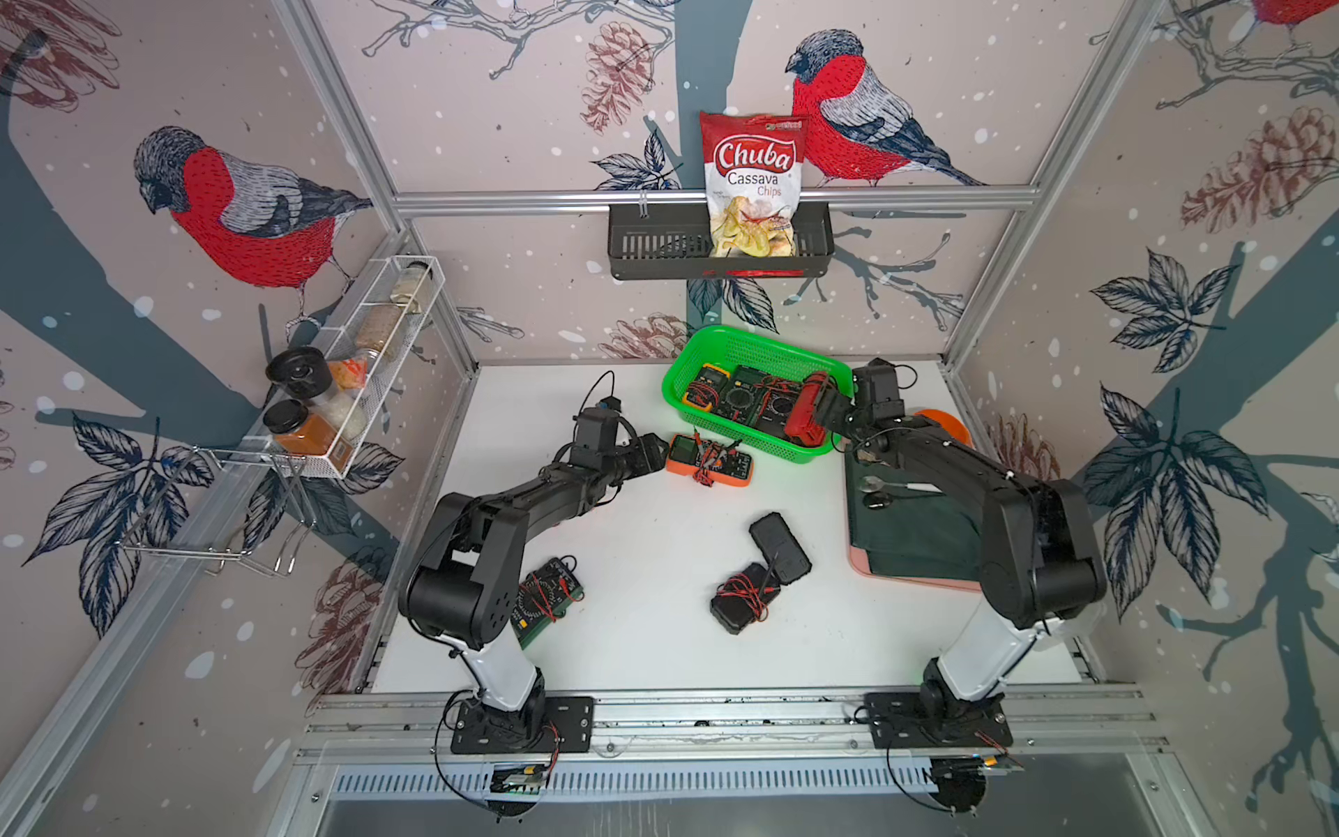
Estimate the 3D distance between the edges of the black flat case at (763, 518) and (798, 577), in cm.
11.4
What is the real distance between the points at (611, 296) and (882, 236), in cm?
59.7
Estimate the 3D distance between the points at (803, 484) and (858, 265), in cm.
49.8
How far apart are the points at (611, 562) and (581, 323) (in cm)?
57.4
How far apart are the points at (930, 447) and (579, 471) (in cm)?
47.1
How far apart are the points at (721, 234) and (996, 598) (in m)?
0.67
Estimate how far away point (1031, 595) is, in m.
0.48
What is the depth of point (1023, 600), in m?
0.48
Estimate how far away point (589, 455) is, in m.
0.76
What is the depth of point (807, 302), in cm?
118.6
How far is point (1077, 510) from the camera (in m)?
0.50
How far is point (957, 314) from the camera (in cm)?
120.6
